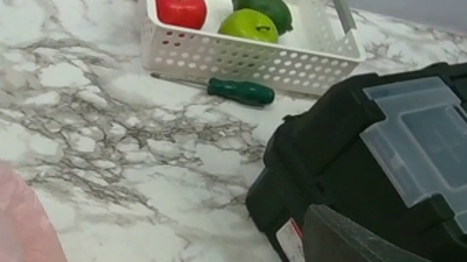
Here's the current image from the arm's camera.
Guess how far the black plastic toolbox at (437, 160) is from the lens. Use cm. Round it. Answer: 42 cm.
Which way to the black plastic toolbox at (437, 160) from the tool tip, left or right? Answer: Right.
